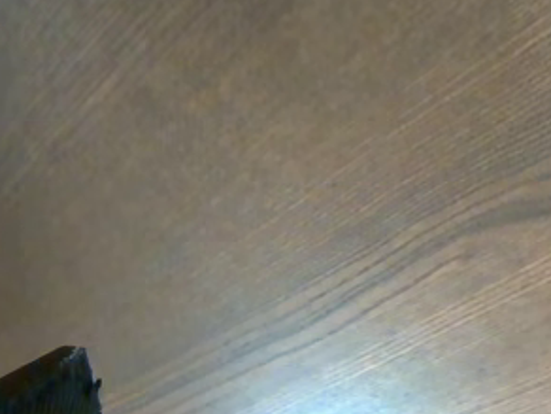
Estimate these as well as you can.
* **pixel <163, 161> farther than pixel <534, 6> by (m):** 0.120
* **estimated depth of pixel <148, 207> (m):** 0.368
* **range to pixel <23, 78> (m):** 0.379
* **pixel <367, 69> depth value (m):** 0.275
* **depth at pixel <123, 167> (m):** 0.365
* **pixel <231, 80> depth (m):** 0.312
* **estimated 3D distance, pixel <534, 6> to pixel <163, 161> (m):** 0.212
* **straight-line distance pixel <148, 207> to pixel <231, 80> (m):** 0.097
